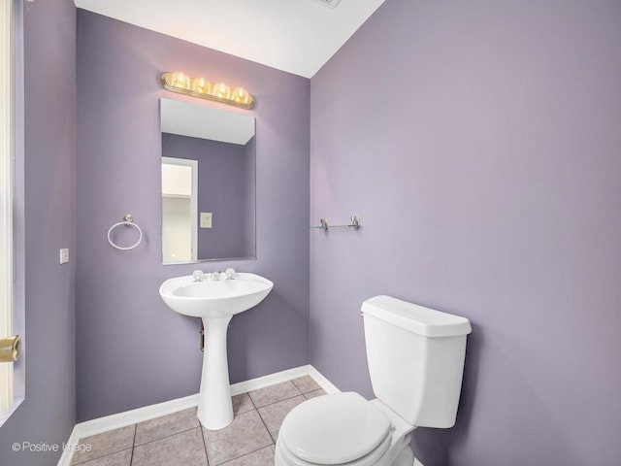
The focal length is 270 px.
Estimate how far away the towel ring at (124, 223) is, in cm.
165.1
